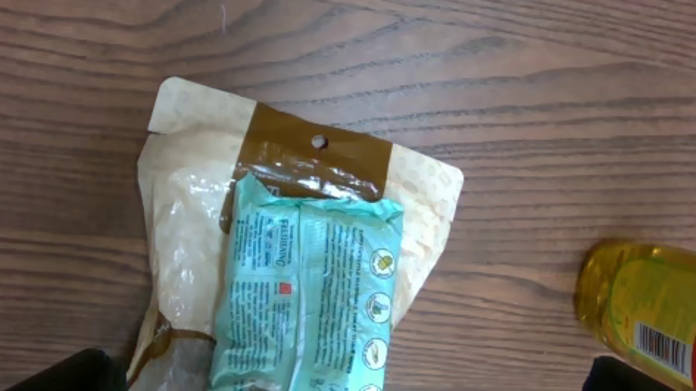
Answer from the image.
sensor-to-teal packet seen at (302, 325) distance (centimeters): 19.9
distance camera to the beige pouch seen at (193, 238) (centimeters): 20.6
pixel (221, 83) observed depth (centimeters): 22.6
camera-to-pixel (205, 368) distance (centimeters): 19.9
pixel (197, 56) camera depth (centimeters): 22.2
dist the beige pouch seen at (193, 238) to pixel (420, 300) (centimeters): 12.2
depth of pixel (194, 77) (centimeters): 22.3
pixel (359, 171) / pixel (205, 368) distance (centimeters): 11.1
